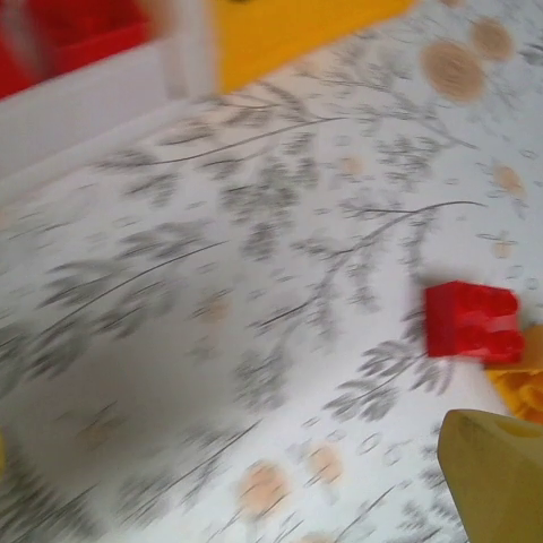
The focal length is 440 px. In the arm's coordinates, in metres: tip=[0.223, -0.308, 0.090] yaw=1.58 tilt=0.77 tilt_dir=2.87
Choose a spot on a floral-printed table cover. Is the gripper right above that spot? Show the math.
Floral-printed table cover: at (183, 327)
Spot straight below the gripper: (168, 420)
Gap right in the picture ≈ 0.005 m
Gap up in the picture ≈ 0.035 m
Picture right, in the arm's axes = (cos(yaw), sin(yaw)) = (cos(1.58), sin(1.58)) = (-0.009, 1.000)
Picture up, in the arm's axes = (-sin(yaw), cos(yaw)) = (-1.000, -0.009)
Move = gap right × picture right + gap up × picture up = 0.005 × (-0.009, 1.000) + 0.035 × (-1.000, -0.009) = (-0.035, 0.005) m
Target = tip + move = (0.223, -0.308) + (-0.035, 0.005) = (0.188, -0.303) m
Length of the move = √((-0.035)² + 0.005²) = 0.035 m
Lined up (within 0.02 m)? 0.035 ≥ 0.02, so no
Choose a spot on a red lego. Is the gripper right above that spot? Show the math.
Red lego: at (471, 317)
Spot straight below the gripper: (168, 420)
Gap right in the picture ≈ 0.122 m
Gap up in the picture ≈ 0.039 m
Picture right, in the arm's axes = (cos(yaw), sin(yaw)) = (cos(1.58), sin(1.58)) = (-0.009, 1.000)
Picture up, in the arm's axes = (-sin(yaw), cos(yaw)) = (-1.000, -0.009)
Move = gap right × picture right + gap up × picture up = 0.122 × (-0.009, 1.000) + 0.039 × (-1.000, -0.009) = (-0.040, 0.122) m
Target = tip + move = (0.223, -0.308) + (-0.040, 0.122) = (0.183, -0.186) m
Length of the move = √((-0.040)² + 0.122²) = 0.128 m
Lined up (within 0.02 m)? 0.128 ≥ 0.02, so no
